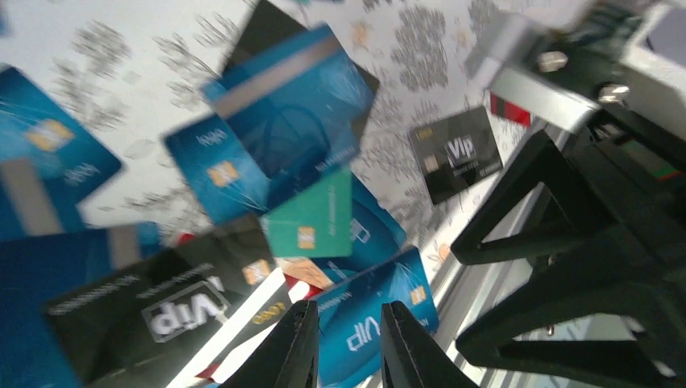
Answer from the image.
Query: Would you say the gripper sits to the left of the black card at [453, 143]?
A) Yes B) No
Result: A)
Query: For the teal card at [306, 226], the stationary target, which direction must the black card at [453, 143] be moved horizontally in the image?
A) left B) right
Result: A)
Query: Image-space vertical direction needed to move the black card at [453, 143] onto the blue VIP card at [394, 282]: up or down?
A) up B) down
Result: B)
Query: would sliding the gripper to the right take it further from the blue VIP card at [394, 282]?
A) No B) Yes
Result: A)
